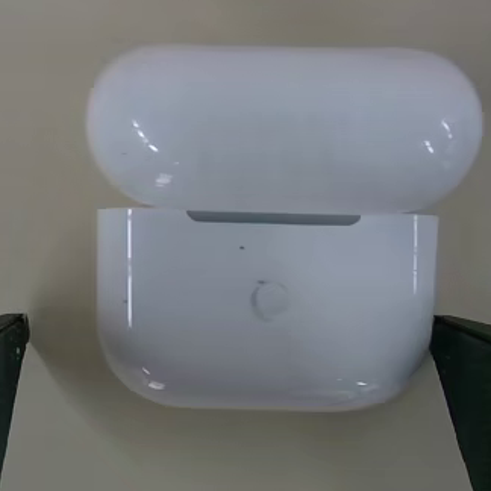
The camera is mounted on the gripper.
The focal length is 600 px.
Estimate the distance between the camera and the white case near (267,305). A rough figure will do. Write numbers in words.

eight centimetres

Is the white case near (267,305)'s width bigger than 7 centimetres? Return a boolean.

false

